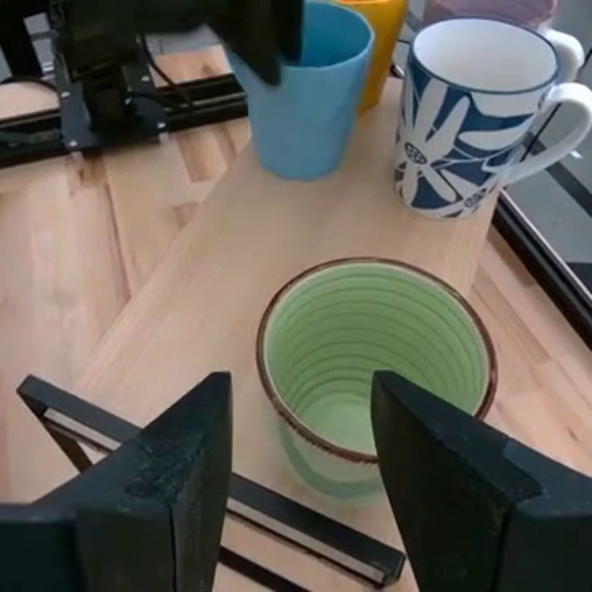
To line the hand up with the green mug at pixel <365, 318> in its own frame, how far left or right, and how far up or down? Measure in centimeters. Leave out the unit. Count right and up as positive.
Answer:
3.8, -3.6
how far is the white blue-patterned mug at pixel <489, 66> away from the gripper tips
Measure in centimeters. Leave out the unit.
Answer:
28.2
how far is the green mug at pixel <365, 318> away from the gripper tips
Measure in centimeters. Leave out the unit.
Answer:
13.6
